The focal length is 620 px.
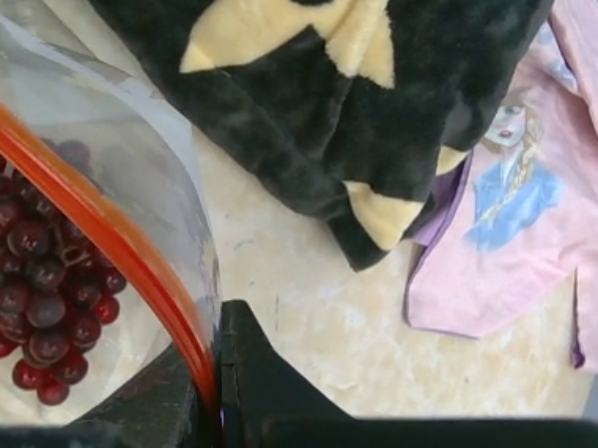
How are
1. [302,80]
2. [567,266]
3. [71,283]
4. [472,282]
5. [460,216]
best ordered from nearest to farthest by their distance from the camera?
1. [71,283]
2. [302,80]
3. [460,216]
4. [472,282]
5. [567,266]

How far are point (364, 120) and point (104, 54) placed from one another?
15.7 centimetres

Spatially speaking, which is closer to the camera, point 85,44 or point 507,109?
point 85,44

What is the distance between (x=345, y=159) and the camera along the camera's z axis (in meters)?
0.355

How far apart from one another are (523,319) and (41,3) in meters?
0.470

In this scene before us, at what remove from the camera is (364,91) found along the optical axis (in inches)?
12.18

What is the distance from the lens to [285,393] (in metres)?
0.085

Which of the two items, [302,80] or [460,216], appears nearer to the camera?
[302,80]

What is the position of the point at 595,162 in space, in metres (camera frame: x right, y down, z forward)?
(0.251, -0.053, 0.550)

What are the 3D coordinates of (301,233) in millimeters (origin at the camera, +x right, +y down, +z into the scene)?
(1, 6, 437)

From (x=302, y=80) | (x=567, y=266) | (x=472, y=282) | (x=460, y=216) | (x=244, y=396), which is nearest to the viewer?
(x=244, y=396)

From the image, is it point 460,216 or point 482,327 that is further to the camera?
point 482,327

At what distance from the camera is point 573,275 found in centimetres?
61.0

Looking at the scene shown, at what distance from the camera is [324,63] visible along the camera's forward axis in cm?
29.9

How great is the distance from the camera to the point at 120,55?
1.172 feet

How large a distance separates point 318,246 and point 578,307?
1.010 feet

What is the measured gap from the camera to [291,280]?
1.425ft

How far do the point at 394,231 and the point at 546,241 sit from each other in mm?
208

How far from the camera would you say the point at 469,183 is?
47.4 centimetres

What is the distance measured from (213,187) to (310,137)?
3.38 inches

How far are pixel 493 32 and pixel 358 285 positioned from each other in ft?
0.710

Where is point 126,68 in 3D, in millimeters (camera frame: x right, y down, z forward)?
(-103, -93, 358)

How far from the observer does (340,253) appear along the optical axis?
0.456 m
